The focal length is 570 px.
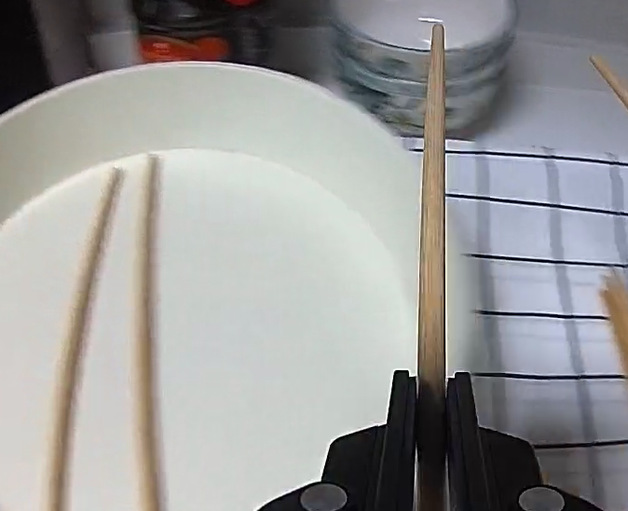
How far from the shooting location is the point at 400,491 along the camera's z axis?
81mm

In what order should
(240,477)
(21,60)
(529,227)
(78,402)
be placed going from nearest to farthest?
(240,477)
(78,402)
(529,227)
(21,60)

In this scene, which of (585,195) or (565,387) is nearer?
(565,387)

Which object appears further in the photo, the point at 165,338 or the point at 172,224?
the point at 172,224

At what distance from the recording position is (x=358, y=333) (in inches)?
10.71

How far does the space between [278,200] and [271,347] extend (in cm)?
9.3

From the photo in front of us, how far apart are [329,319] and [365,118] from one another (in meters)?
0.101

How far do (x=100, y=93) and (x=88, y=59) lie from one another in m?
0.155

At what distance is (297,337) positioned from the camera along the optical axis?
271 mm

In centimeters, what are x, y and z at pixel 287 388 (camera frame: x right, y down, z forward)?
(-1.3, 5.9, 25.4)

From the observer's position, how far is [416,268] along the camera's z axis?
27.5 centimetres

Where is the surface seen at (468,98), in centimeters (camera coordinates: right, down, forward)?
(9.5, -9.9, 34.1)

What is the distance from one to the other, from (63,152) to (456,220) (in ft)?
0.803

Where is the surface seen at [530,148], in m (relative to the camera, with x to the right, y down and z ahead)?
(0.144, -0.072, 0.359)

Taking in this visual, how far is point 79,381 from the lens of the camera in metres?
0.255

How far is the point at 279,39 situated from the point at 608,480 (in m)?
0.383

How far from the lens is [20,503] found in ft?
0.712

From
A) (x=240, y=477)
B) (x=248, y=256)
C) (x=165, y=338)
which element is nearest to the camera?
(x=240, y=477)

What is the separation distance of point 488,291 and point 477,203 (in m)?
0.060

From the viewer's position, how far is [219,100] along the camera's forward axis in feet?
1.065

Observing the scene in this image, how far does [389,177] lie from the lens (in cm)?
27.8

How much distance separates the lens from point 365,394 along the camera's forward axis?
0.825 ft
